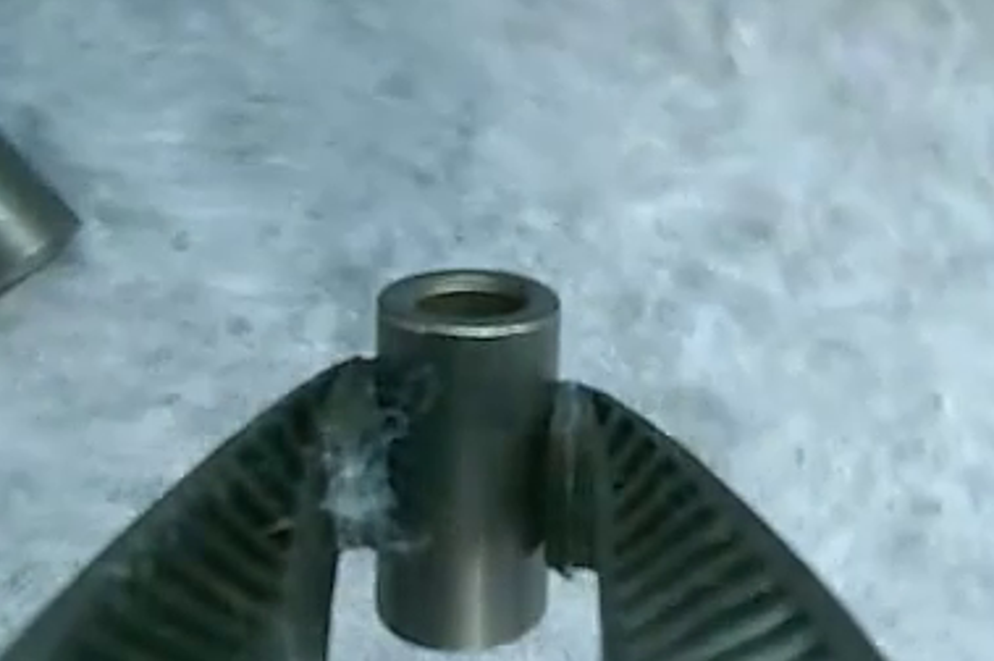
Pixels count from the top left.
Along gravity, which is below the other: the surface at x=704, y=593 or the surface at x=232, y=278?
the surface at x=232, y=278

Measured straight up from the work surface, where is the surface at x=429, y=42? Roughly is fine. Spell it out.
zero centimetres

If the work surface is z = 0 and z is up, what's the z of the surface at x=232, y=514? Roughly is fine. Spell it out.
six centimetres

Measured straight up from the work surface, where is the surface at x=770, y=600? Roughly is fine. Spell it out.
eight centimetres

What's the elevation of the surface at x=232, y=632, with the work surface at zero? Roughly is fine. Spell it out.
eight centimetres

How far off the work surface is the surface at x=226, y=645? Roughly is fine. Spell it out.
eight centimetres

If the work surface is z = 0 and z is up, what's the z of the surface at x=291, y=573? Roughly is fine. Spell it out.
seven centimetres

